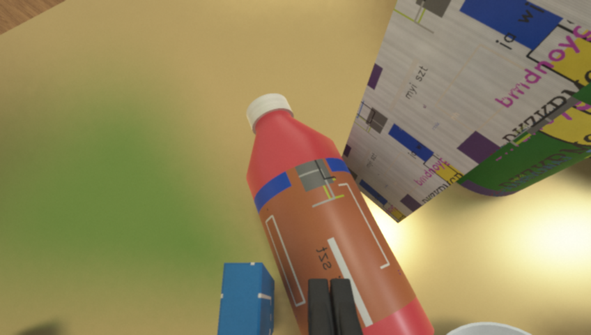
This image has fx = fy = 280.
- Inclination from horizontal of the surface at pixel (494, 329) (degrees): 66
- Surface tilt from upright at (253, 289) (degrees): 90
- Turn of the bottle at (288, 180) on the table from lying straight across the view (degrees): 68
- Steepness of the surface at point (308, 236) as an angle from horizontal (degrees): 23
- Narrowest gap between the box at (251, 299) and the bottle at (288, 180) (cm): 0.4
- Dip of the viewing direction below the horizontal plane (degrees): 64
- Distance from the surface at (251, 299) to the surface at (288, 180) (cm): 6.3
